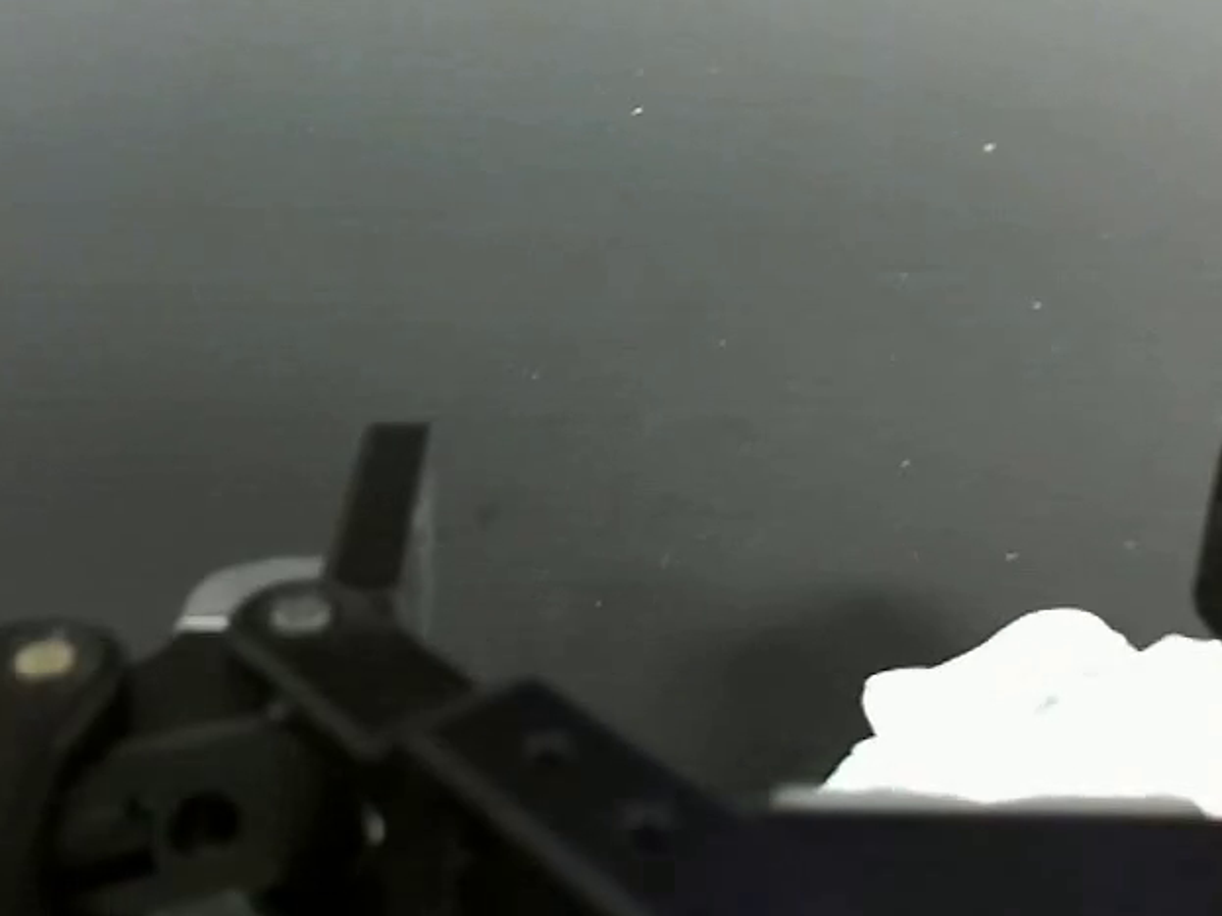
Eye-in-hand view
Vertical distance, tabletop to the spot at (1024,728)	4.0 inches
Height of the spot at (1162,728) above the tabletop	4.3 inches
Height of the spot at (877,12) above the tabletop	0.0 inches
